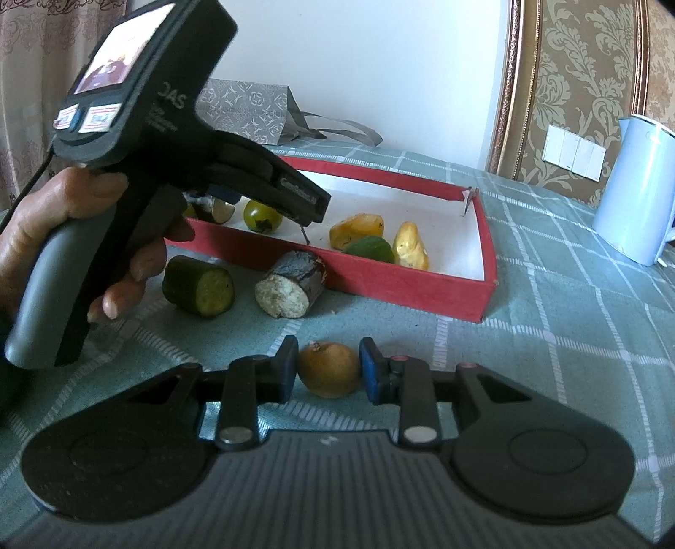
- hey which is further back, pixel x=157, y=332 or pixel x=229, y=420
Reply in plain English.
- I'd go with pixel x=157, y=332.
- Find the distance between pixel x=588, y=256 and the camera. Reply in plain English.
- Close to 12.4 inches.
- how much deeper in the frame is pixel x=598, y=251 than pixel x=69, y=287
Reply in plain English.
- About 9.2 inches further away.
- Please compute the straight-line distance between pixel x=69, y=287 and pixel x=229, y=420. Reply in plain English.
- Best guess: 3.8 inches.
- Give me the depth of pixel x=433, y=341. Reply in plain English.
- It's roughly 7.5 inches from the lens.
